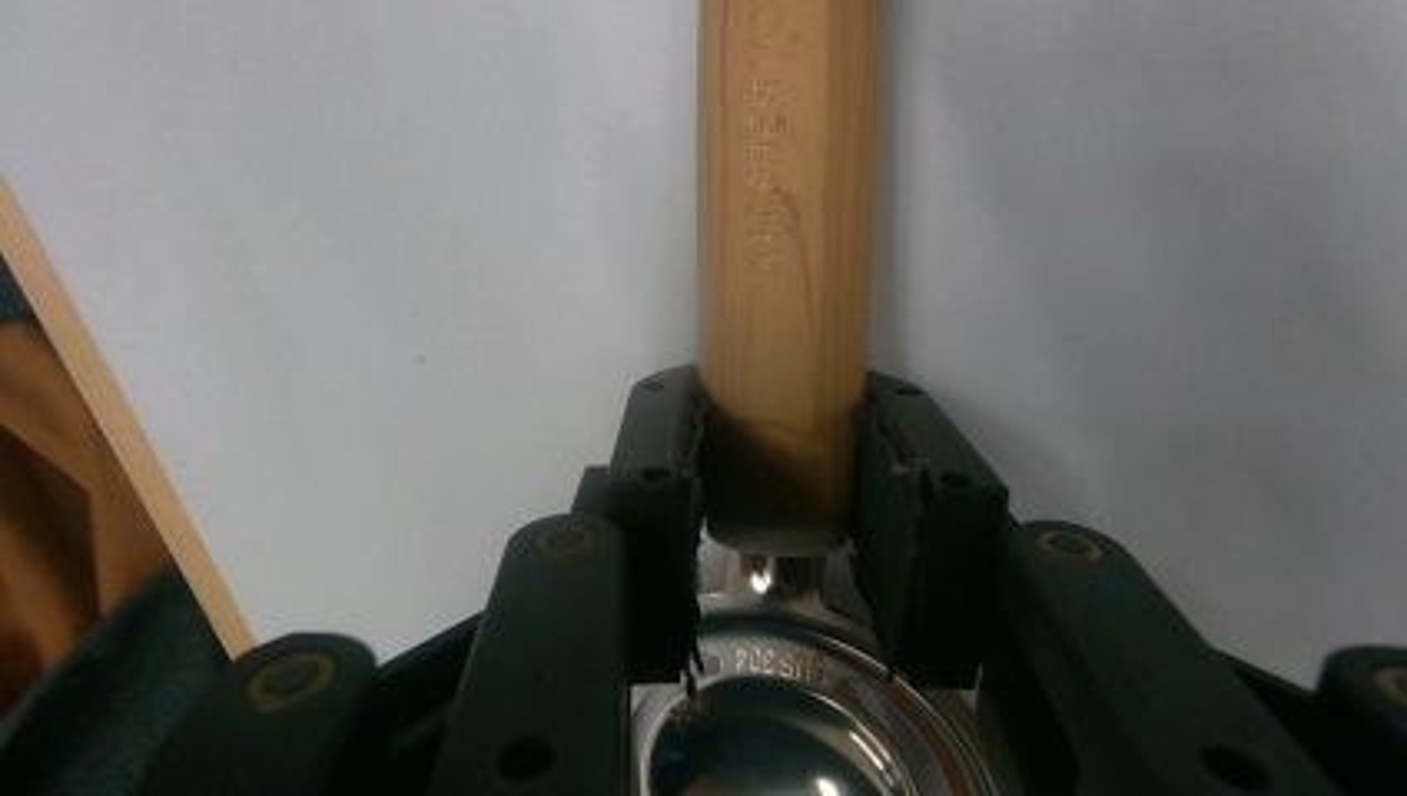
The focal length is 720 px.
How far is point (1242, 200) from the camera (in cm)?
9.5
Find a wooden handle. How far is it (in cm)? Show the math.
Position in the image: (788, 51)
Edge pixels: (701, 276), (867, 276)
Span in pixels = 867 - 701 = 166 px
Physical span ≈ 2.0 cm
Depth = focal length × physical span / span in pixels = 720 × 2.0 / 166 = 8.7 cm
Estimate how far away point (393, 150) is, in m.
0.12
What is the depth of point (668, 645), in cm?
7.9
